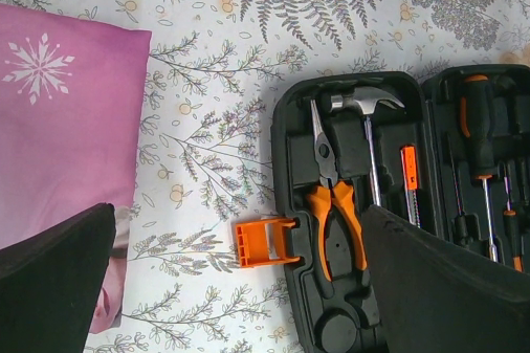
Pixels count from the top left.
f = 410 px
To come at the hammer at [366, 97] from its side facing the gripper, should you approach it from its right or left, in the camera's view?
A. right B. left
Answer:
B
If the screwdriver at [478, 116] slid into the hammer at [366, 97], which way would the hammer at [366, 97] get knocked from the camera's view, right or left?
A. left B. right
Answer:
A
